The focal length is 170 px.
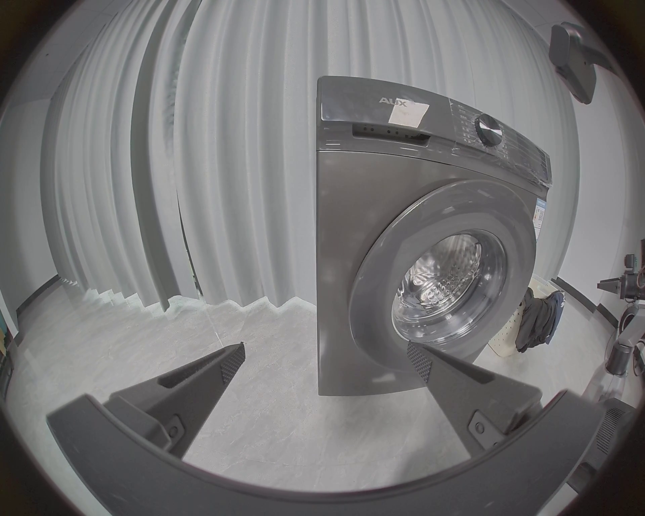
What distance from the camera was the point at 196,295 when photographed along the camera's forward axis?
37.66 inches

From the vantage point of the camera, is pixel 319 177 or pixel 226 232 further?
pixel 226 232

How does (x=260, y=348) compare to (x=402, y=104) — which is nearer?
(x=402, y=104)

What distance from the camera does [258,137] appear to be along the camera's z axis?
25.04 inches

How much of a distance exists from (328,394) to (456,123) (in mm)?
781

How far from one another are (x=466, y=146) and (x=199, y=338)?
1153 millimetres

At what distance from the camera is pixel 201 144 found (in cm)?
64.4

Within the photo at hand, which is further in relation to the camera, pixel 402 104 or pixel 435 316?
pixel 435 316

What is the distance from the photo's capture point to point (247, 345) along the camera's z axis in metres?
0.722

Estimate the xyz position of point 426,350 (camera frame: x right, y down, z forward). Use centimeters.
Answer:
(5.6, 5.0, 7.9)

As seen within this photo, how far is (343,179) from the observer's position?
24.6 cm

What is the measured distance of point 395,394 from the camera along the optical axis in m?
0.512

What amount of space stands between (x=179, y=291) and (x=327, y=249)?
1.137 metres

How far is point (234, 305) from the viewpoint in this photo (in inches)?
38.06

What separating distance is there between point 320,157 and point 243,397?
76.0 centimetres

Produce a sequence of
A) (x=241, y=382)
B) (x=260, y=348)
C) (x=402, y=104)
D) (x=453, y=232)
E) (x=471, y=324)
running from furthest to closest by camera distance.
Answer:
(x=260, y=348), (x=241, y=382), (x=471, y=324), (x=453, y=232), (x=402, y=104)

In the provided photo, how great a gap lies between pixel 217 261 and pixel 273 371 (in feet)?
2.142

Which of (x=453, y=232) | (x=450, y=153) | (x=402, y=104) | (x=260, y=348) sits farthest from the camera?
(x=260, y=348)

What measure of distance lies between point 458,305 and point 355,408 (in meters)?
0.476

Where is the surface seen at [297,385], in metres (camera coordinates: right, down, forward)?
(-0.091, 0.479, 0.562)

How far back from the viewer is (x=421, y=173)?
0.234 m

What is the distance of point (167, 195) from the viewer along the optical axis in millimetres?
684

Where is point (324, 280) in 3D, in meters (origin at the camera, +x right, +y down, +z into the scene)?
(0.005, 0.041, 0.317)
